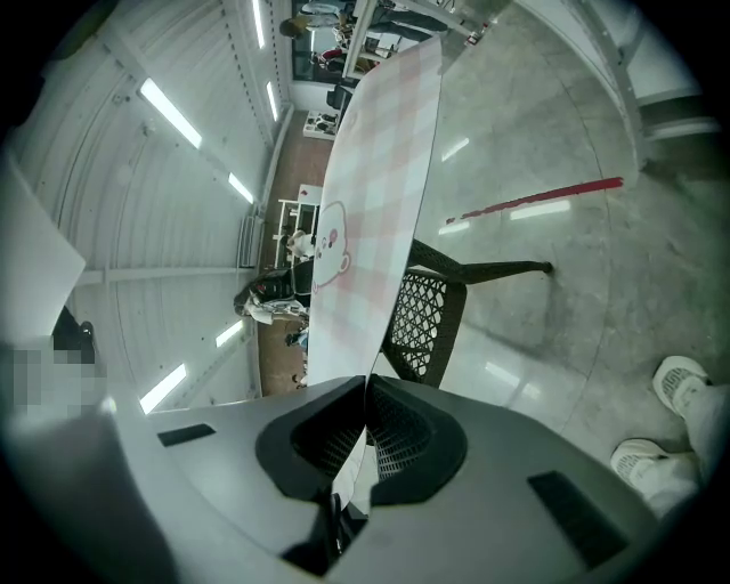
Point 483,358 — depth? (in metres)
0.589 metres, roughly.
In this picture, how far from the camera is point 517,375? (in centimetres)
I'd say 44.4 centimetres.
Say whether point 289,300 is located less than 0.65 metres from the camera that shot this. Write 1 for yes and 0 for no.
0
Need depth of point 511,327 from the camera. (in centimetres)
49.8 centimetres from the camera.
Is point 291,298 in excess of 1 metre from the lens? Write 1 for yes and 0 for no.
1
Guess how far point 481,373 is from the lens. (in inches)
The depth is 22.8 inches.
